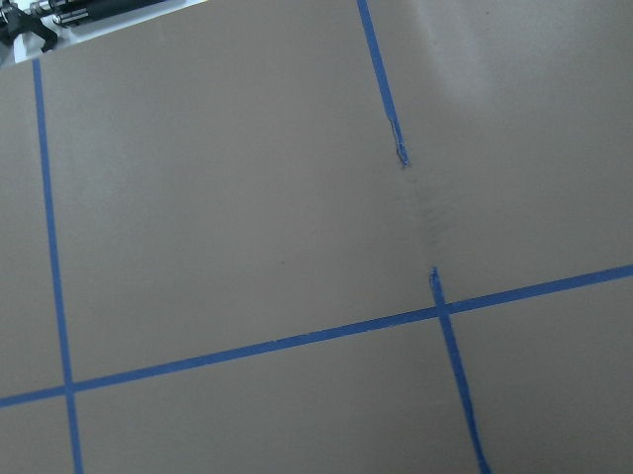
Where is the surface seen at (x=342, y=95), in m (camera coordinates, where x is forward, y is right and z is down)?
(0.489, 0.027, -0.154)

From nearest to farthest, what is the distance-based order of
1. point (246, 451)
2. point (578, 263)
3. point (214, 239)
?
1. point (578, 263)
2. point (246, 451)
3. point (214, 239)

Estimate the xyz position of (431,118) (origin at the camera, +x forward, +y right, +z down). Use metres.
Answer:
(0.468, 0.117, -0.123)

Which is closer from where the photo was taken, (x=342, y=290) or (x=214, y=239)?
(x=342, y=290)

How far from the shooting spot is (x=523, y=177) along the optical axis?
0.442 meters

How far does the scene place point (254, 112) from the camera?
19.87 inches

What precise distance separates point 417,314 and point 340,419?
0.408 feet

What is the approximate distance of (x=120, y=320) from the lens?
0.496 meters

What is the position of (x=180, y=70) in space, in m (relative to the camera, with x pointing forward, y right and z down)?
(0.530, -0.157, -0.195)

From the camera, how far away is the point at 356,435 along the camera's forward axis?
0.435 metres

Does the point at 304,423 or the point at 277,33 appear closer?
the point at 304,423

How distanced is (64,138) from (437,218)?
17.28 inches

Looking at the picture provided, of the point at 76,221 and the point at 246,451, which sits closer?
the point at 246,451

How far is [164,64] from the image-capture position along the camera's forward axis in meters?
0.535

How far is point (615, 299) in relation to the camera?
16.18 inches

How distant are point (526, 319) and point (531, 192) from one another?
121mm

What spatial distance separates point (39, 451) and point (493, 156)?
56.6cm

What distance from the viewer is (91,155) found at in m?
0.534

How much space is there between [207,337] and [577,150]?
16.06 inches

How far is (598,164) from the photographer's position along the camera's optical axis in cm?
43.1

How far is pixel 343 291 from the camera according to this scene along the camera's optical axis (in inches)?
18.00

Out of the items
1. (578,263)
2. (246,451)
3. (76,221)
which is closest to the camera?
(578,263)

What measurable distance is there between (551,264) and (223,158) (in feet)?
1.140
